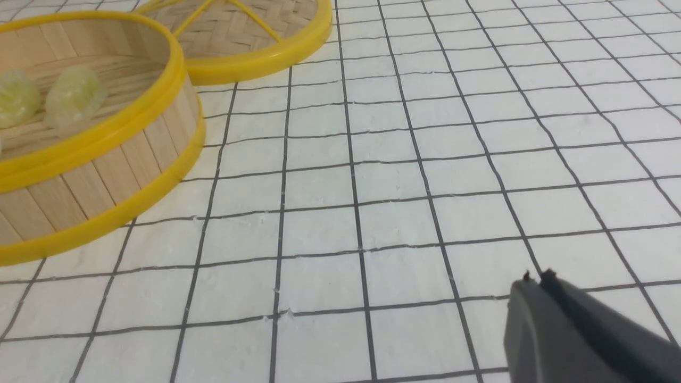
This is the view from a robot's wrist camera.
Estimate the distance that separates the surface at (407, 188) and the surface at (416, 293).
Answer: 9 cm
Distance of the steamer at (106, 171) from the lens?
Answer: 28 cm
